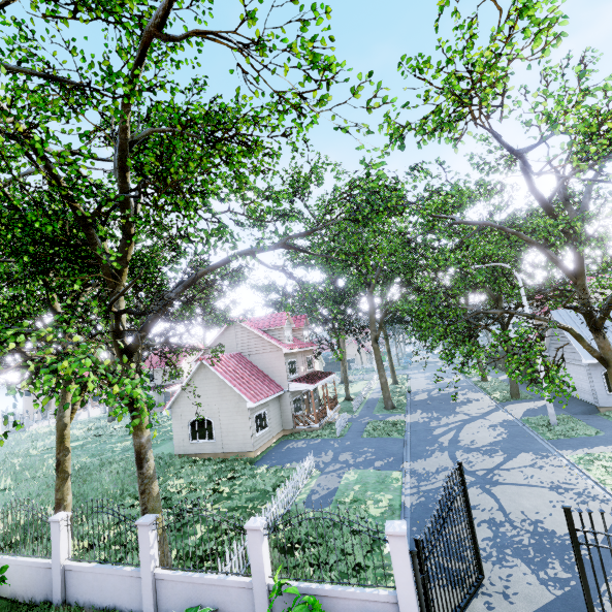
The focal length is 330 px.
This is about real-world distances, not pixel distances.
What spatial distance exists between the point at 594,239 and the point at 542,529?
8.83 m

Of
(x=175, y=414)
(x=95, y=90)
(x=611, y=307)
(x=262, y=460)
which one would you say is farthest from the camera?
(x=175, y=414)

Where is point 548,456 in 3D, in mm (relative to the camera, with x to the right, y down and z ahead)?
(11304, 7033, 15939)

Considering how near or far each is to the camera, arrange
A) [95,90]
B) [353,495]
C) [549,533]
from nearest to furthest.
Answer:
1. [95,90]
2. [549,533]
3. [353,495]

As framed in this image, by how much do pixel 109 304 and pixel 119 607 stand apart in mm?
8258

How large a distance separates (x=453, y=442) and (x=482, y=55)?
62.7 feet

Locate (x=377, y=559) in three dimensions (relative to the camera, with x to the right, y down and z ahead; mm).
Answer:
(2125, 7649, 10171)

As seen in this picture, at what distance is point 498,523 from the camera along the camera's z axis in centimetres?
1116

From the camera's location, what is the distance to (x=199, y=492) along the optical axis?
1595 cm

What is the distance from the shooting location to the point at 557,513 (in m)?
11.3

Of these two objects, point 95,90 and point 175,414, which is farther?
point 175,414

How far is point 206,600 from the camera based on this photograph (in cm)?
825

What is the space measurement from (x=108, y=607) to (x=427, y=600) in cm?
848

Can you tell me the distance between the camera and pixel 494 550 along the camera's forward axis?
990 cm

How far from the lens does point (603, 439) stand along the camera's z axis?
55.4ft

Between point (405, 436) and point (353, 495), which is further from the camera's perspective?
point (405, 436)

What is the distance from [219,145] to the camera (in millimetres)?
11557

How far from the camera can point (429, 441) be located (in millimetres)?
20236

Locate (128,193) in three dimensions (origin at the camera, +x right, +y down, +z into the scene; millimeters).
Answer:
(-5328, -3371, 9661)

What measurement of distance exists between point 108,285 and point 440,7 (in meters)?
11.1

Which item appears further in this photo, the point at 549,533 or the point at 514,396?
the point at 514,396

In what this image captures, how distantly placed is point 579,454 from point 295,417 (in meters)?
16.6

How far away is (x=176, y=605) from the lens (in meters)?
8.48
